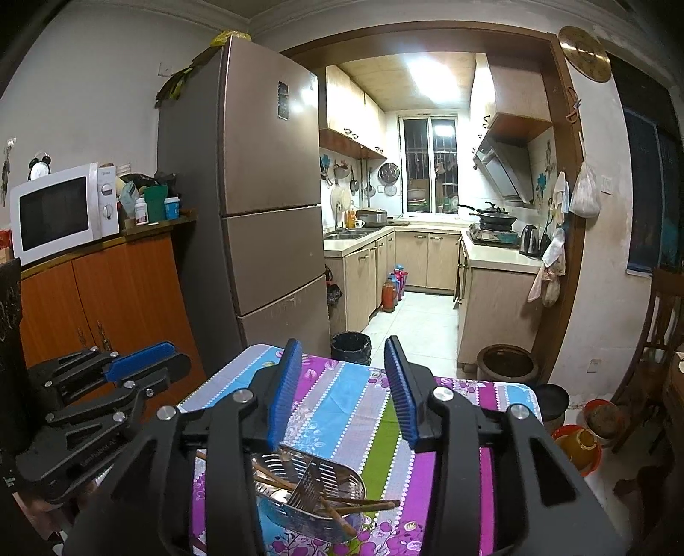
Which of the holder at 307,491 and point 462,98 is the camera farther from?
Point 462,98 is further.

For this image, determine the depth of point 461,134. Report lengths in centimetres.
Point 461,134 sits about 271.2 centimetres away.

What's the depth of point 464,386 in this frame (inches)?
Depth: 20.5 inches.

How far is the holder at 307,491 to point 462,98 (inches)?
Somewhere around 129.0 inches.

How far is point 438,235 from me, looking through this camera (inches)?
108.9 inches from the camera.

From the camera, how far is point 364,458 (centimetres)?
The depth is 37.3 centimetres.

